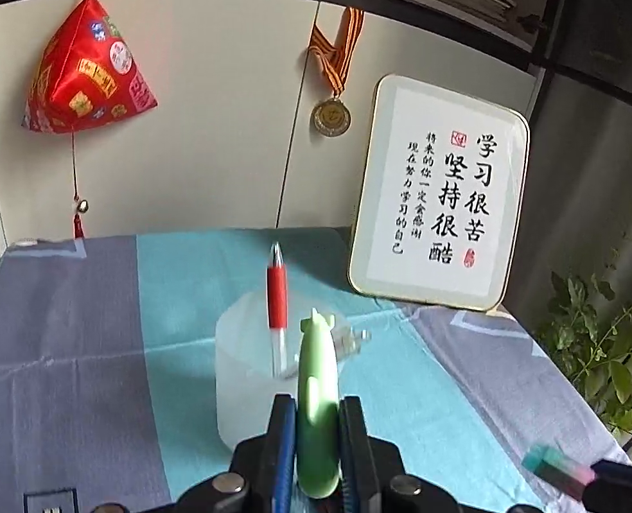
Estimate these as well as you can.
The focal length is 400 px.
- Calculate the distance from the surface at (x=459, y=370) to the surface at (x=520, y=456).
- 104mm
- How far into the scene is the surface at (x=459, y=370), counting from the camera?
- I'd say 344mm.
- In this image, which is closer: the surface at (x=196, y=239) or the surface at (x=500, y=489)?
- It looks like the surface at (x=500, y=489) is nearer.
